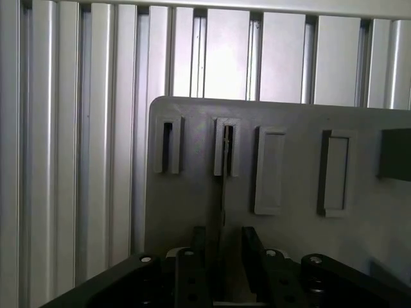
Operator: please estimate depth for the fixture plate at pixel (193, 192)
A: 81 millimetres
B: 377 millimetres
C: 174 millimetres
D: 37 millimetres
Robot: C
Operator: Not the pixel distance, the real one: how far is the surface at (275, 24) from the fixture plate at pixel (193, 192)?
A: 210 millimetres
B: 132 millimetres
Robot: B
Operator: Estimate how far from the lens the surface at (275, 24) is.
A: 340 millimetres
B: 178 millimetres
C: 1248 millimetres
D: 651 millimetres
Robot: B
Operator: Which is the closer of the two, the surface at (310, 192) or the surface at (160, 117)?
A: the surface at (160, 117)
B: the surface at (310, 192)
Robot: A
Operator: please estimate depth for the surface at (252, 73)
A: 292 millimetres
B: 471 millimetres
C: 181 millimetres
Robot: C
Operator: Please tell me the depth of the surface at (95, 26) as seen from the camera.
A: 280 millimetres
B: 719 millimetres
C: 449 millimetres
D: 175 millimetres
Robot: D
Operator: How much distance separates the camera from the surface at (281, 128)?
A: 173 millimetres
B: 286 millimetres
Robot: A
